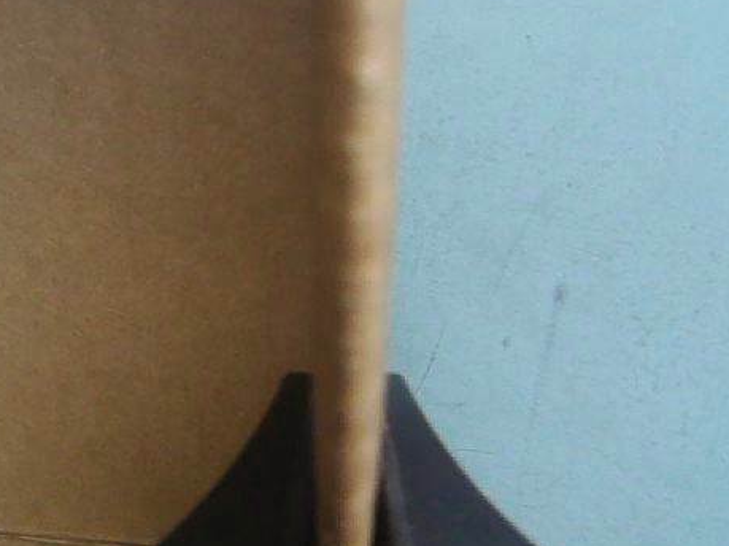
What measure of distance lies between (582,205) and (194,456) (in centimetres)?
28.4

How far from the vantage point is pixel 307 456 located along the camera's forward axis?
0.311ft

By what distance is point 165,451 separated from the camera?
0.199 metres

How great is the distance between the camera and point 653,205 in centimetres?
42.2

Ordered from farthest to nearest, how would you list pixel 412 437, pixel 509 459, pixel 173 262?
pixel 509 459 → pixel 173 262 → pixel 412 437

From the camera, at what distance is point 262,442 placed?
97 mm

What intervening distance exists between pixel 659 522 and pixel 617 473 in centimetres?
2.8

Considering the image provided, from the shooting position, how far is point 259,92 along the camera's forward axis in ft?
0.563

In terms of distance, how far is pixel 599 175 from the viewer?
0.424 metres

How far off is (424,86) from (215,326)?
278mm

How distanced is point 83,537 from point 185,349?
59 mm

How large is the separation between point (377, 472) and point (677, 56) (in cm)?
41.6

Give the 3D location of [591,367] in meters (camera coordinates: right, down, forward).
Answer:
(0.113, 0.047, 0.402)

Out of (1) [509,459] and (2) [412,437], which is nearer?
(2) [412,437]

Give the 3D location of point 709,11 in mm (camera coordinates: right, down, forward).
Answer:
(196, -149, 449)

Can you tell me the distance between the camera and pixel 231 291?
187mm

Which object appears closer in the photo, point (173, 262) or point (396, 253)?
point (173, 262)

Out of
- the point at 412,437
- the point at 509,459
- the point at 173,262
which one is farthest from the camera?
the point at 509,459

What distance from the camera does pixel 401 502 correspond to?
8.6 cm

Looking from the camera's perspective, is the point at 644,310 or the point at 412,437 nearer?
the point at 412,437

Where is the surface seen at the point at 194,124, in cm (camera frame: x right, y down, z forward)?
(-3.8, -3.4, 17.5)

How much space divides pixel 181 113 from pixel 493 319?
0.856ft

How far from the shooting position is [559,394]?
1.305ft
